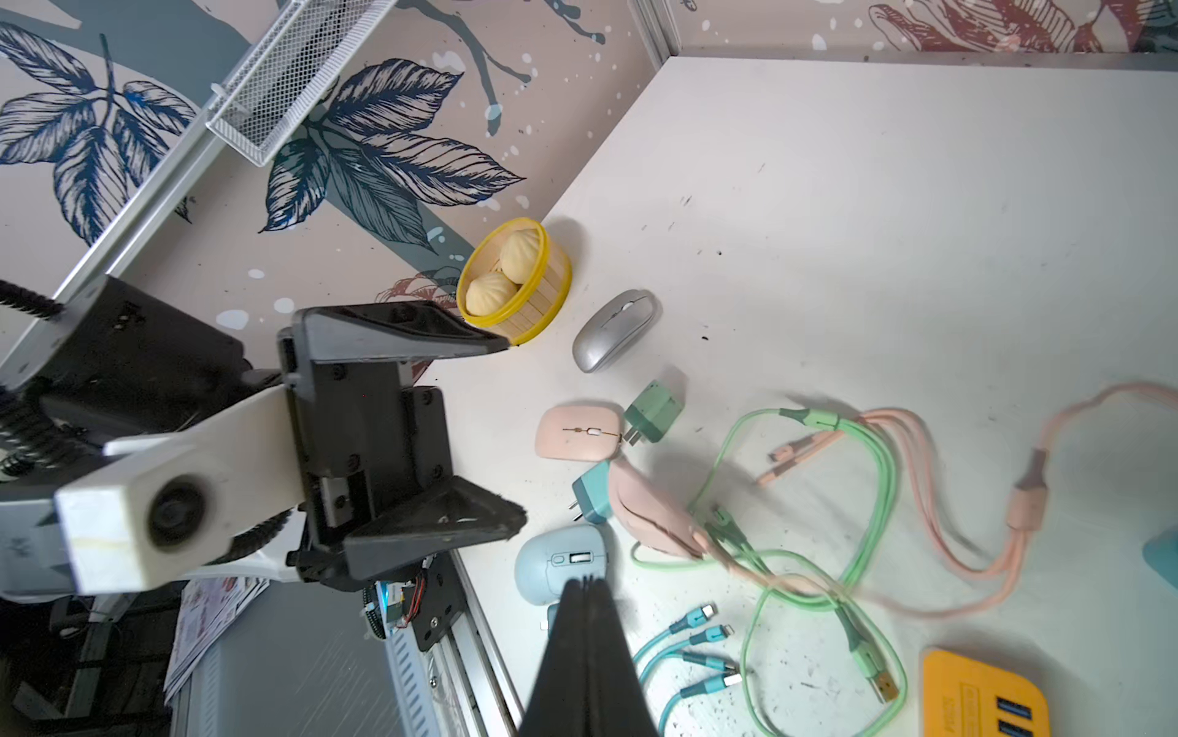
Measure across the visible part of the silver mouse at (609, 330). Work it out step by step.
Real span ~ 11.5 cm
Edge pixels: (576, 362), (650, 293)
Span in the image = sqrt((650 - 576)**2 + (362 - 293)**2) = 101 px
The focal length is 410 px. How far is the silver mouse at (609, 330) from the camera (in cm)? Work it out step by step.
Distance from the camera = focal length * real span / span in the image = 410 * 11.5 / 101 = 46.7 cm
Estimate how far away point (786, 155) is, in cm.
46.8
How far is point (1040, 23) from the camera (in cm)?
37.4
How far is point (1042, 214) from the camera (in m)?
0.32
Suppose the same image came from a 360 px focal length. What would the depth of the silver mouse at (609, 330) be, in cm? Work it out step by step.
Distance from the camera = focal length * real span / span in the image = 360 * 11.5 / 101 = 41.0 cm
